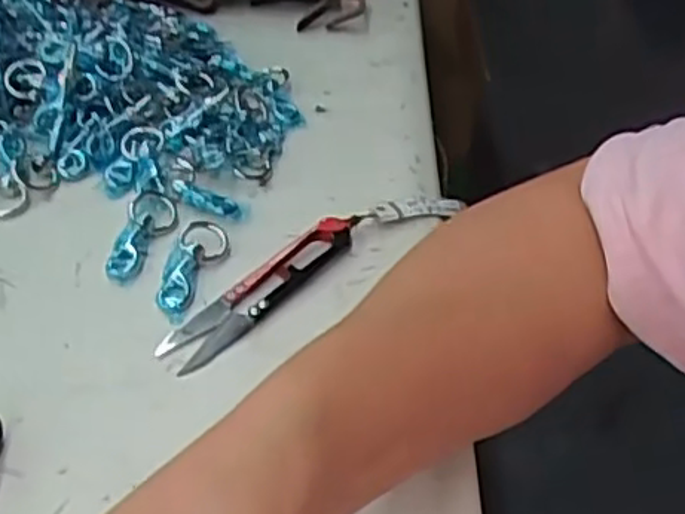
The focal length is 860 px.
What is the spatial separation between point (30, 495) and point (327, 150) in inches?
8.96

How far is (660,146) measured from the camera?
0.336 meters

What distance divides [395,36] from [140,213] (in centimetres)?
22.1

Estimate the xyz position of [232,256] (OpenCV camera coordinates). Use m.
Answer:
(-0.051, 0.000, 0.399)

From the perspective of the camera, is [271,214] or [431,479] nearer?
[431,479]

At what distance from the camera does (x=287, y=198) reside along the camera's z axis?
16.94 inches

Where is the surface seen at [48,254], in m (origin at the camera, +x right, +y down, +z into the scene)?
(-0.135, -0.001, 0.396)

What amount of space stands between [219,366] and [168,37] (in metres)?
0.225

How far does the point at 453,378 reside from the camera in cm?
28.3

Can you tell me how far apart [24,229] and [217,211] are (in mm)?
90

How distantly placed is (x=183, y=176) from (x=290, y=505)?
0.251m

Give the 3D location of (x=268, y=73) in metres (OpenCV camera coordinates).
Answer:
(-0.043, -0.106, 0.499)

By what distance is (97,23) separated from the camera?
1.608ft

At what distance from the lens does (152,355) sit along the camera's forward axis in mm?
355

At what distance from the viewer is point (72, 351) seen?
357mm

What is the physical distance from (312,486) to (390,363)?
55 millimetres

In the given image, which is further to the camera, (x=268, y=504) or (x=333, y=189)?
(x=333, y=189)

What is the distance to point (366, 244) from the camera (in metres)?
0.408

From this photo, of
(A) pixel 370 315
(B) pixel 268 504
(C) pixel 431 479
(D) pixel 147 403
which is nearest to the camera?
(B) pixel 268 504

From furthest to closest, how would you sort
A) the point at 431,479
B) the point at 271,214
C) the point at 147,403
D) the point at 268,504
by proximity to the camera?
the point at 271,214 > the point at 147,403 > the point at 431,479 > the point at 268,504

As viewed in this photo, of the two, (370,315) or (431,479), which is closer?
(370,315)

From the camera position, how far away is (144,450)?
0.324 meters

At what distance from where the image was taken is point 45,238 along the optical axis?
40.3cm
